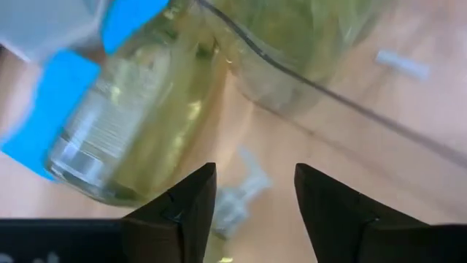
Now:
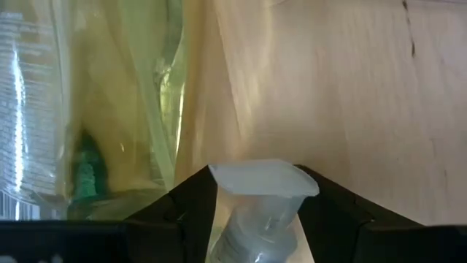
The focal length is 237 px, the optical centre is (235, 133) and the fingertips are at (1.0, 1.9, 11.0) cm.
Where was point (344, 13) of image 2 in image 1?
[285, 130]
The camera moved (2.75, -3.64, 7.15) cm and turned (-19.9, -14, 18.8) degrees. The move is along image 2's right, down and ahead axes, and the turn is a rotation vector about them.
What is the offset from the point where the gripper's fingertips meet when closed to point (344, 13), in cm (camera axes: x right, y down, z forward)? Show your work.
Same point in image 1: (285, 130)
Lens distortion: small
Without the rotation = (285, 130) rotated by (19.9, 14, -18.8) degrees = (337, 10)
Parallax in x = 337 - 344 = -7 px, too small to triangulate
Estimated depth ≈ 9.3 cm
Right of the camera = (x - centre x) × depth / focal length = (344 - 235) × 9.3 / 237 = 4.3 cm
Down from the camera = (y - centre y) × depth / focal length = (13 - 133) × 9.3 / 237 = -4.7 cm
Offset = (right, down, depth) - fingertips = (4.3, -4.7, 9.3) - (1.0, 1.9, 11.0) = (3.3, -6.6, -1.7) cm
Between the fingers? no
